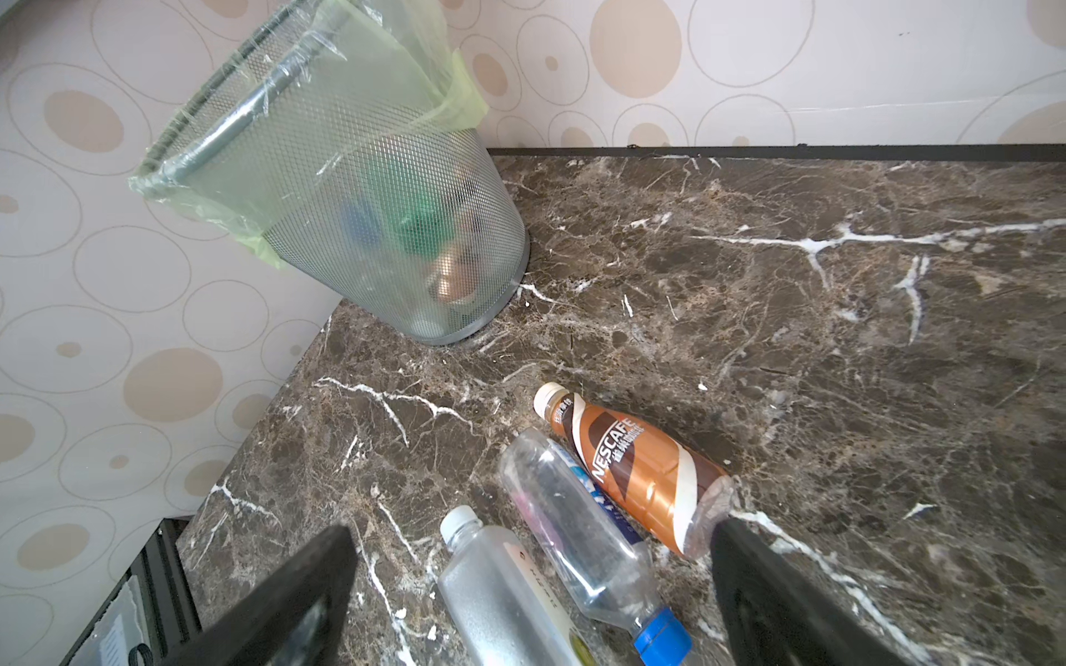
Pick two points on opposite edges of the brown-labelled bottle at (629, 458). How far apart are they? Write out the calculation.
Physical size ≈ 5.4 cm
Edges: (608, 494), (651, 424)
Size in the image = √((651 − 608)² + (494 − 424)²) = 82 px
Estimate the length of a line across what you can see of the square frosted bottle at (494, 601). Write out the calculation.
Physical size ≈ 6.7 cm
Edges: (454, 624), (542, 575)
Size in the image = √((542 − 454)² + (624 − 575)²) = 101 px
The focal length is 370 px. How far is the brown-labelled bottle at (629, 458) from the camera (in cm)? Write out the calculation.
Depth = focal length × physical size ÷ size in the image = 370 × 5.4 ÷ 82 = 24.4 cm
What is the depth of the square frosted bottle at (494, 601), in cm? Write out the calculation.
Depth = focal length × physical size ÷ size in the image = 370 × 6.7 ÷ 101 = 24.5 cm
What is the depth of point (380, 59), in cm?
24.3
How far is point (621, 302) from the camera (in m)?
0.379
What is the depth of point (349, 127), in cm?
25.2
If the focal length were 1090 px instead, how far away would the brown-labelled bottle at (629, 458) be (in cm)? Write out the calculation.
Depth = focal length × physical size ÷ size in the image = 1090 × 5.4 ÷ 82 = 71.8 cm
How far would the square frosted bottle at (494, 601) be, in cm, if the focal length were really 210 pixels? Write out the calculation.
Depth = focal length × physical size ÷ size in the image = 210 × 6.7 ÷ 101 = 13.9 cm
